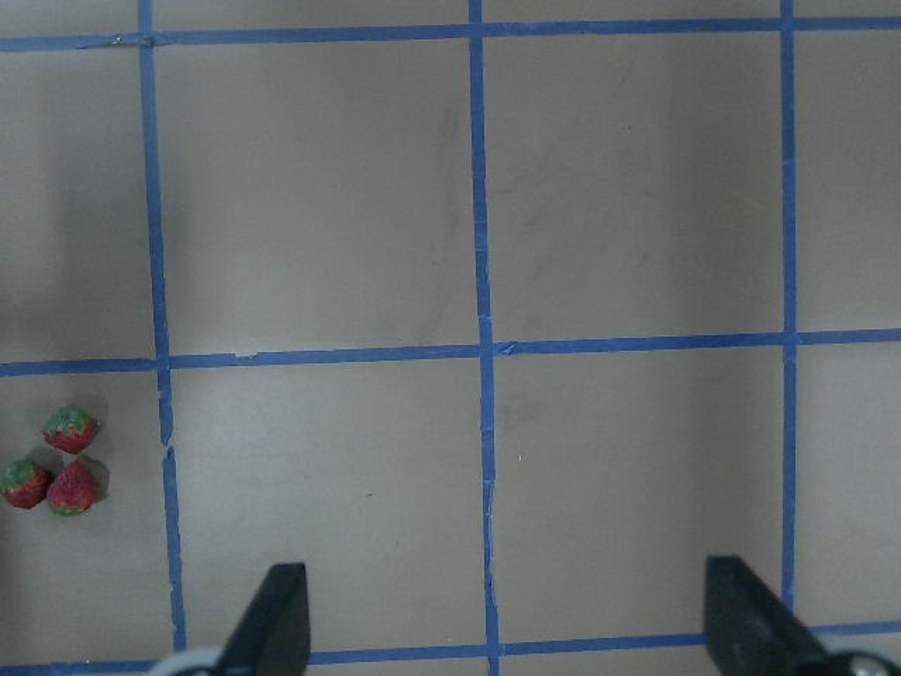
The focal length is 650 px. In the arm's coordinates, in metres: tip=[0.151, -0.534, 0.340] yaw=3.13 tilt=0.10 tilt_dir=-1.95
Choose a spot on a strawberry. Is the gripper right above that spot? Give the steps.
Strawberry: at (23, 482)
Going straight down, the gripper lands at: (457, 412)
Gap right in the picture ≈ -0.312 m
Gap up in the picture ≈ -0.041 m
Picture right, in the arm's axes = (cos(yaw), sin(yaw)) = (cos(3.13), sin(3.13)) = (-1.000, 0.012)
Picture up, in the arm's axes = (-sin(yaw), cos(yaw)) = (-0.012, -1.000)
Move = gap right × picture right + gap up × picture up = -0.312 × (-1.000, 0.012) + (-0.041) × (-0.012, -1.000) = (0.312, 0.037) m
New position = tip + move = (0.151, -0.534) + (0.312, 0.037) = (0.463, -0.497) m
Length of the move = √(0.312² + 0.037²) = 0.314 m
Lined up (within 0.02 m)? 0.314 ≥ 0.02, so no
